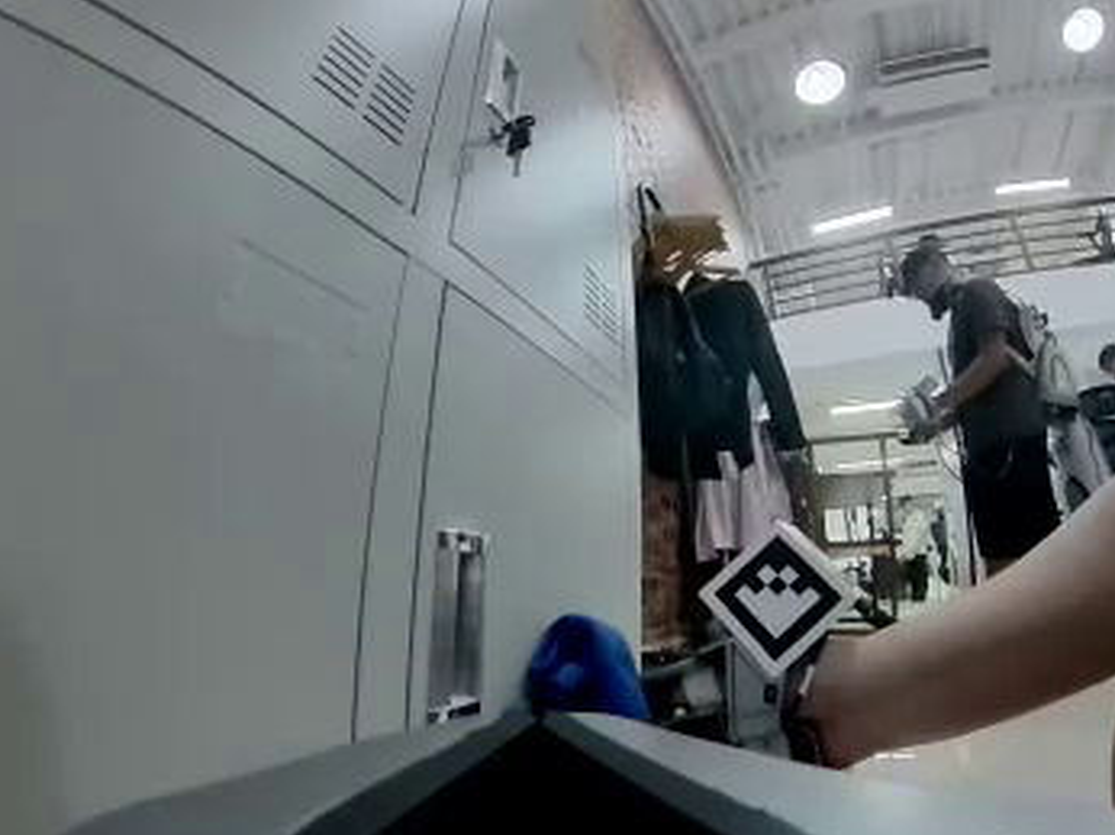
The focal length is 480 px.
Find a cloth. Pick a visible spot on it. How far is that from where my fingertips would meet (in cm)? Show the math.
Where the fingertips would meet: at (567, 708), depth ≈ 11.0 cm
Cloth: at (584, 668), depth ≈ 28.2 cm
Forward = object depth - fingertip depth = 28.2 - 11.0 = 17.2 cm
Right of the fingertips ≈ 2.3 cm
Down from the fingertips ≈ 5.8 cm
Total distance = √(forward² + right² + down²) = √(17.2² + 2.3² + 5.8²) = 18.3 cm
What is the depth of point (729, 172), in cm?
392.7
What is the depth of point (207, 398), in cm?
16.2
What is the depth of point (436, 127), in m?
0.286
